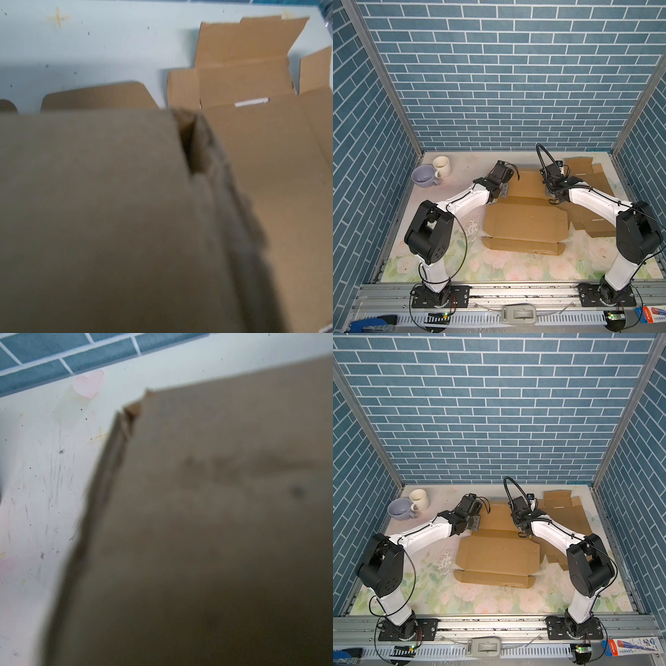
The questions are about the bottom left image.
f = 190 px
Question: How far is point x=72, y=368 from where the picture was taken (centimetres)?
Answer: 37.4 centimetres

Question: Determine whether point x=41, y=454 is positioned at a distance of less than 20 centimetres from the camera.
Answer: no

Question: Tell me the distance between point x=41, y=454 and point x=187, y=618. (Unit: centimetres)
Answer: 30.1 centimetres

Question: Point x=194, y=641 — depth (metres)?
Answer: 0.069 metres

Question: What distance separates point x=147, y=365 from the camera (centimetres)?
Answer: 30.4 centimetres

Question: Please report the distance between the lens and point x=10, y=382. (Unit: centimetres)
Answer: 39.3 centimetres

